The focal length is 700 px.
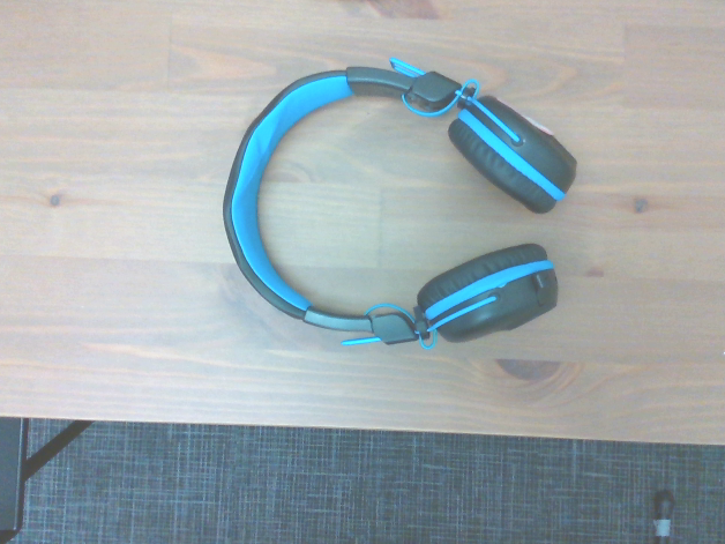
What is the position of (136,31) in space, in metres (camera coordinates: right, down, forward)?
(-0.122, -0.130, 0.382)

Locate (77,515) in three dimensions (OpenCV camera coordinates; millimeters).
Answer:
(-453, 388, 1131)

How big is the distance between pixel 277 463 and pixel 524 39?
88.8 cm

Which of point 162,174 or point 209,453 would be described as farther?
point 209,453

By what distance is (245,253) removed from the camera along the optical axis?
0.35m

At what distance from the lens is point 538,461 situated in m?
1.12

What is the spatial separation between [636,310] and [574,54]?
5.54 inches

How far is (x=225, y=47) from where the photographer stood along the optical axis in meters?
0.38

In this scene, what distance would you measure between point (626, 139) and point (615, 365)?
12.1 centimetres

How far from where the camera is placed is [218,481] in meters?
1.12

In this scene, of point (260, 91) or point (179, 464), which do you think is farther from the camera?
point (179, 464)

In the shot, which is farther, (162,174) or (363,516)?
(363,516)

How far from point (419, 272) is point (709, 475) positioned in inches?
37.51

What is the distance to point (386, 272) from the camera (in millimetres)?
376

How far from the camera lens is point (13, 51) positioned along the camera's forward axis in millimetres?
382

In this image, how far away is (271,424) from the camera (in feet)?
1.24

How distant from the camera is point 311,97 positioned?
0.35 m

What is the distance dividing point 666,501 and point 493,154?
0.98 m

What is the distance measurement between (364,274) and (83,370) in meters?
0.16

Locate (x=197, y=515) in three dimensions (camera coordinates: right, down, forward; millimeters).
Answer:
(-261, 387, 1124)

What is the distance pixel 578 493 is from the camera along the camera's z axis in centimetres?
111.4
